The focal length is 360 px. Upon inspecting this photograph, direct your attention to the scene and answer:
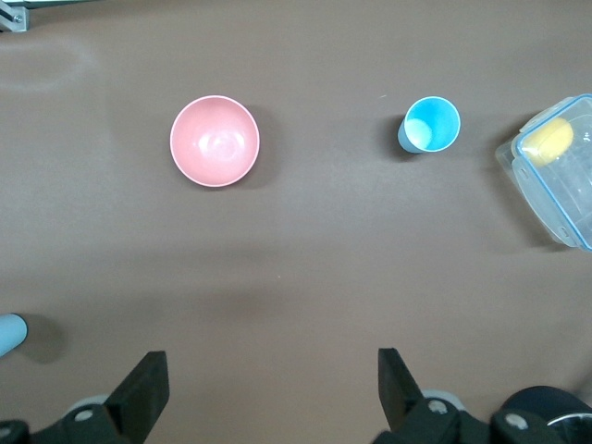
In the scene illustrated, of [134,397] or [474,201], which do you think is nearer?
[134,397]

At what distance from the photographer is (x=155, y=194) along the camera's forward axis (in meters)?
0.590

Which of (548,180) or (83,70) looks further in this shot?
(83,70)

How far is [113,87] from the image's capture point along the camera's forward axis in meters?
0.583

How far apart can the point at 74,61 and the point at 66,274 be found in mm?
354

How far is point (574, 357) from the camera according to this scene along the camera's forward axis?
1.896 feet

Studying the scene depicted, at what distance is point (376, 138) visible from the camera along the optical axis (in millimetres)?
572

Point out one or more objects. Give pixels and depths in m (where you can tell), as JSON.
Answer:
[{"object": "clear container", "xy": [570, 199]}, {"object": "pink bowl", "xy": [215, 141], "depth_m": 0.570}, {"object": "single blue cup", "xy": [430, 125], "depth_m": 0.557}]

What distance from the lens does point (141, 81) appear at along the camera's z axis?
1.907ft

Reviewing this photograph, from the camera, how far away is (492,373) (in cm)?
58.4

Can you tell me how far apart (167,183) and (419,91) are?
43.3 centimetres

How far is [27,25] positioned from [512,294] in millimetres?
905

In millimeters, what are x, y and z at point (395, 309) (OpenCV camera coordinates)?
(159, 141, 585)

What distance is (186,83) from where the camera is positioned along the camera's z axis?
22.78 inches

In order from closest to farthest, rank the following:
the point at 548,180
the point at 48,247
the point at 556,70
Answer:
the point at 548,180, the point at 556,70, the point at 48,247

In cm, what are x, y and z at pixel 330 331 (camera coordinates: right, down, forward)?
(5.4, 17.8, 59.0)

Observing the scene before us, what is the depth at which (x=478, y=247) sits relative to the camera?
57.5 centimetres

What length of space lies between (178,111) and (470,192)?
1.609 feet
